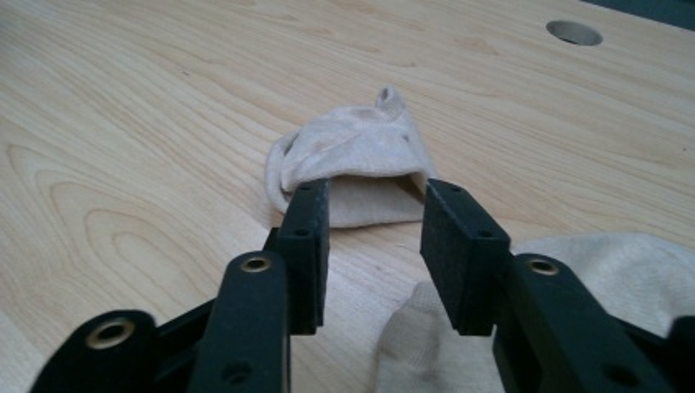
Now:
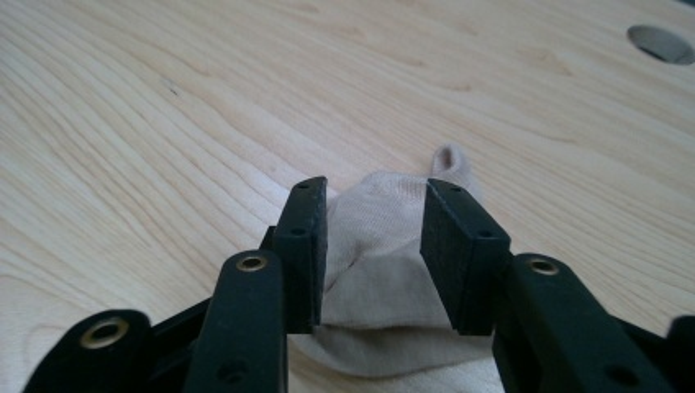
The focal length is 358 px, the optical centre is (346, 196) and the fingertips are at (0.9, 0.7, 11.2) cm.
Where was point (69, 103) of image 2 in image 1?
[109, 83]
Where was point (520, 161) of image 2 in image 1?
[451, 109]
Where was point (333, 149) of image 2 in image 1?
[306, 105]
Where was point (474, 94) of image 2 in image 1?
[418, 68]
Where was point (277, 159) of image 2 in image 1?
[264, 112]
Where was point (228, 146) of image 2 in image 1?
[227, 105]
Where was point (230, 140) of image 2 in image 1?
[229, 101]
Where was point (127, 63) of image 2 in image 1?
[150, 57]
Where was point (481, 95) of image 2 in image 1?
[423, 69]
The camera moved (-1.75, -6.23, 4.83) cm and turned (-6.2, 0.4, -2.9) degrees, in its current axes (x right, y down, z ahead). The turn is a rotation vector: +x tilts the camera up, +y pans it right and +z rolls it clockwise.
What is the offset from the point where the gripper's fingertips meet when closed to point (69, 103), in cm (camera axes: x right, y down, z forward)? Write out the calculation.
Match in image 1: (109, 83)
Lens distortion: small
With the camera's turn undone = (109, 83) rotated by (6.2, -0.4, 2.9) degrees = (102, 25)
Disparity in y = 25 - 103 = -78 px
Pixels from centre = 25 - 196 = -171 px
Depth = (focal length * move down - pixels from centre * move ahead) / disparity = (358 * (-6.23) - (-171) * 4.83) / (-78) = (-2230.34 - (-825.93)) / (-78) = -1404.41 / (-78) = 18.0 cm
Right of the camera: about -14.1 cm
Down from the camera: about -4.7 cm
Offset = (right, down, depth) - fingertips = (-14.1, -4.7, 18.0) - (0.9, 0.7, 11.2) = (-15.0, -5.4, 6.8) cm
Is that point where the fingertips would close? no
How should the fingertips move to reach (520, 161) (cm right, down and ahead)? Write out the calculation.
Match in image 1: (451, 109)
Lens distortion: small
With the camera's turn undone = (451, 109) rotated by (6.2, -0.4, 2.9) degrees = (457, 73)
Disparity in y = 73 - 161 = -88 px
Pixels from centre = 73 - 196 = -123 px
Depth = (focal length * move down - pixels from centre * move ahead) / disparity = (358 * (-6.23) - (-123) * 4.83) / (-88) = (-2230.34 - (-594.09)) / (-88) = -1636.25 / (-88) = 18.6 cm
Right of the camera = (x - centre x) * depth / focal length = (520 - 346) * 18.6 / 358 = 9.0 cm
Down from the camera = (y - centre y) * depth / focal length = (161 - 196) * 18.6 / 358 = -1.8 cm
Offset = (right, down, depth) - fingertips = (9.0, -1.8, 18.6) - (0.9, 0.7, 11.2) = (8.1, -2.5, 7.4) cm
Is that point where the fingertips would close? no
